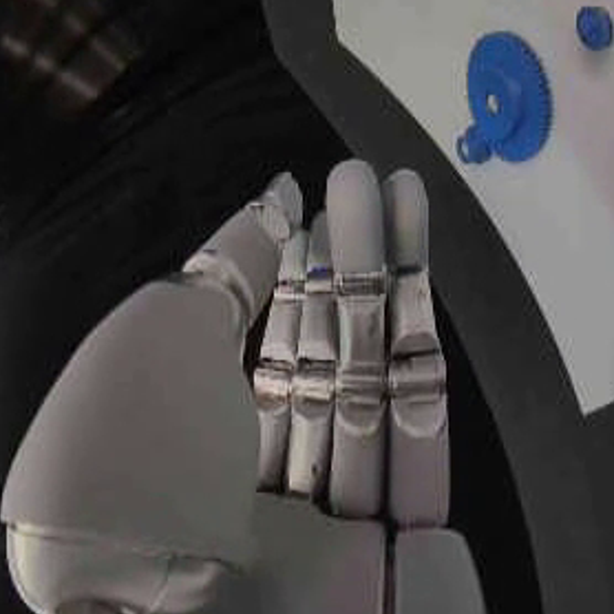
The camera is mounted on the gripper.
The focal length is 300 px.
- If I drew a straight line from point [380, 122] to point [193, 180], how long would it be?
(A) 101.5 centimetres
(B) 71.9 centimetres
(C) 50.9 centimetres
- B
- Give the depth of point [54, 32] relative to the camera.
(A) 58.5 centimetres
(B) 87.8 centimetres
- A
- distance camera point [409, 122]
(A) 169.7 centimetres
(B) 92.9 centimetres
(C) 50.9 centimetres
(D) 27.9 centimetres
- D
- What depth does the camera see point [193, 180] at?
(A) 42.8 centimetres
(B) 180.9 centimetres
(C) 88.0 centimetres
(D) 20.9 centimetres
- C
